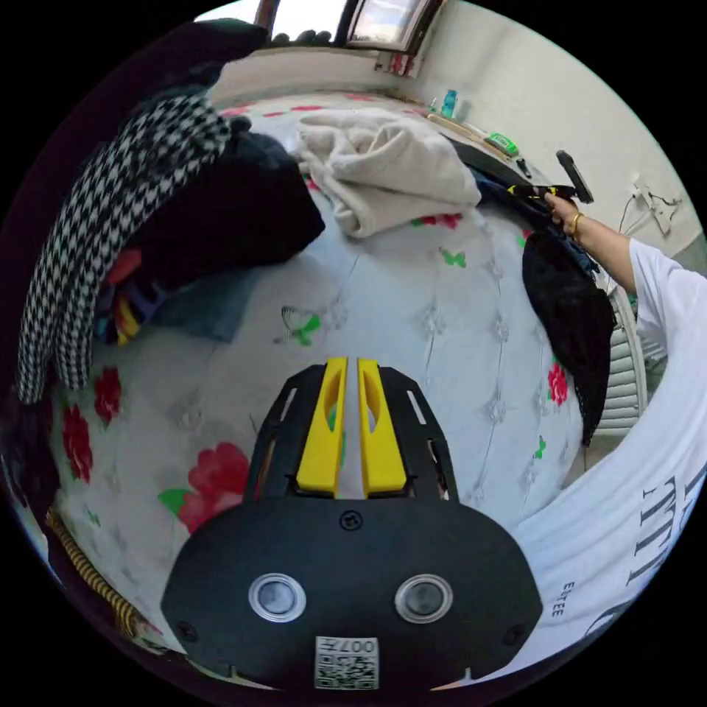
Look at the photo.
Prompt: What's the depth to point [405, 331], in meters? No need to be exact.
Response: About 0.24 m

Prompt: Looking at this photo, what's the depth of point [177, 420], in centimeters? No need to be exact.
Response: About 17 cm

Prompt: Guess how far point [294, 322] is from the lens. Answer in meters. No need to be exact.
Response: About 0.22 m

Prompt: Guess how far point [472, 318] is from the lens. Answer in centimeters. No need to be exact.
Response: About 27 cm

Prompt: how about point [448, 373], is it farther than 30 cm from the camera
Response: No

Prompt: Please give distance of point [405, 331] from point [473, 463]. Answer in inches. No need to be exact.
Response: About 7 in

